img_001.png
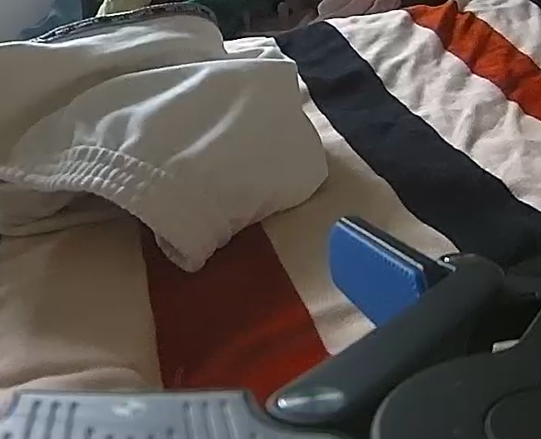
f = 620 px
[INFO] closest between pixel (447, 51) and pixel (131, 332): Pixel (131, 332)
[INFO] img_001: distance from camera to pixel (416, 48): 75.5 cm
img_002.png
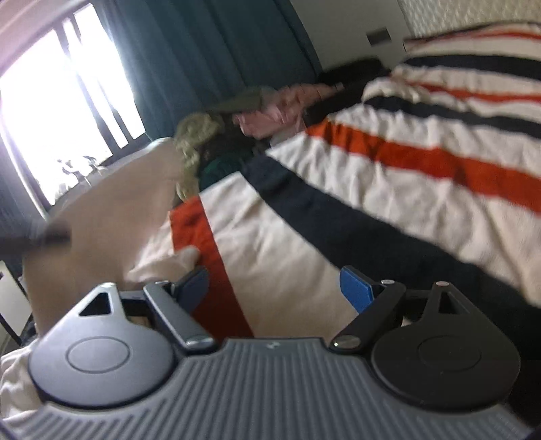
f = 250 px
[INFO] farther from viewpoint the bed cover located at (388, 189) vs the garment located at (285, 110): The garment
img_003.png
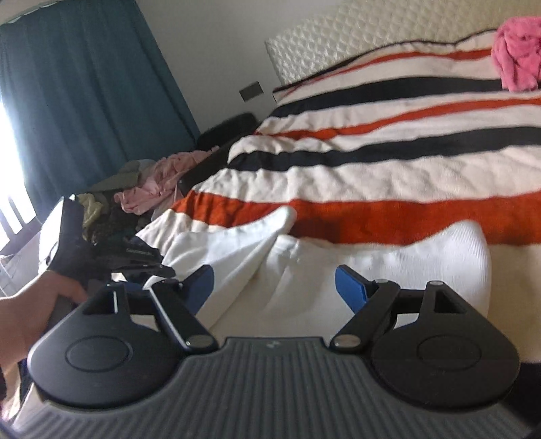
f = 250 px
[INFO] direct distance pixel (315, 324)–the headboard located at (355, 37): 116.1 cm
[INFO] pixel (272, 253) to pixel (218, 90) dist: 165.5 cm
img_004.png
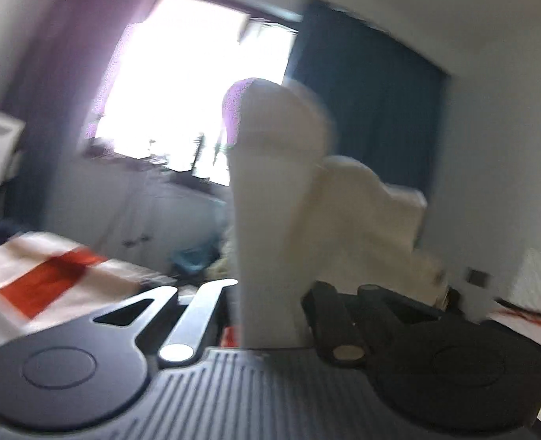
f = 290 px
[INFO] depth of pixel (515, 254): 116.3 cm
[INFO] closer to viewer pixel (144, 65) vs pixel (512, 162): Pixel (512, 162)
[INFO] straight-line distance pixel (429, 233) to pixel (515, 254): 77.7 cm
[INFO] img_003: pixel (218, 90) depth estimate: 160.9 cm
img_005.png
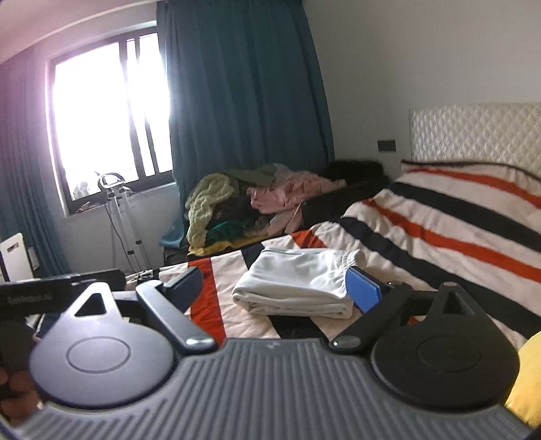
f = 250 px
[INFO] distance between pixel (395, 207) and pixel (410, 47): 104.9 cm
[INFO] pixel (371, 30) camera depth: 135.8 cm
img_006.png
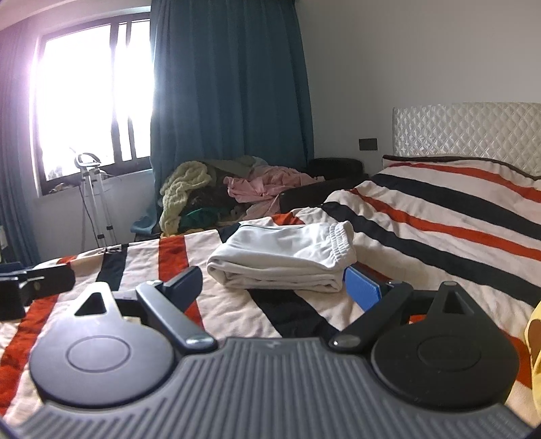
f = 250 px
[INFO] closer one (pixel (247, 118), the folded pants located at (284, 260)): The folded pants located at (284, 260)
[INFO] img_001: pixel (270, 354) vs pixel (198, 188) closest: Pixel (270, 354)
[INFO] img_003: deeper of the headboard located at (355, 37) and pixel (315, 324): The headboard located at (355, 37)
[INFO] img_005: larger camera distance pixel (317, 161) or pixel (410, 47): Pixel (317, 161)
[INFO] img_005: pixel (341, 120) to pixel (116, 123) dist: 195.0 cm
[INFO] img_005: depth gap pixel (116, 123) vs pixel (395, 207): 71.0 cm
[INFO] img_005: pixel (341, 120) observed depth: 202.5 cm
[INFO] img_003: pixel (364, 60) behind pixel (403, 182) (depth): 50.7 cm
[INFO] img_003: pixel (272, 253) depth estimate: 27.5 cm
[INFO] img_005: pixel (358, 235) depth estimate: 88.8 cm
